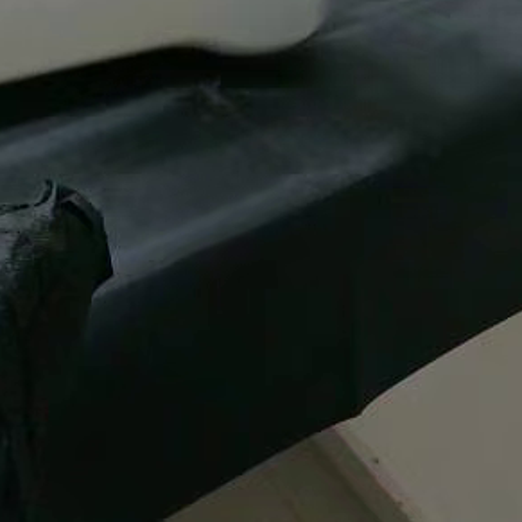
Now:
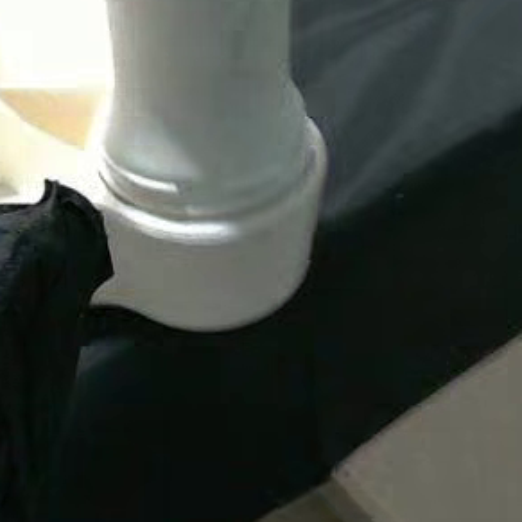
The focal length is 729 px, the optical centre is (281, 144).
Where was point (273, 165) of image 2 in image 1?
moved
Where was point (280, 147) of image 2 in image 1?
moved
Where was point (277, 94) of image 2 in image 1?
moved
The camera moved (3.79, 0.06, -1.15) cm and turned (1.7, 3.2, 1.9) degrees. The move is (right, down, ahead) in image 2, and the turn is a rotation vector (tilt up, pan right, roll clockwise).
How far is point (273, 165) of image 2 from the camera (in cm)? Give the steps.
In image 1: it moved, so can't triangulate
Estimated depth ~ 18.1 cm
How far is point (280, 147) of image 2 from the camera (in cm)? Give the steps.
In image 1: it moved, so can't triangulate
Estimated depth ~ 18.2 cm
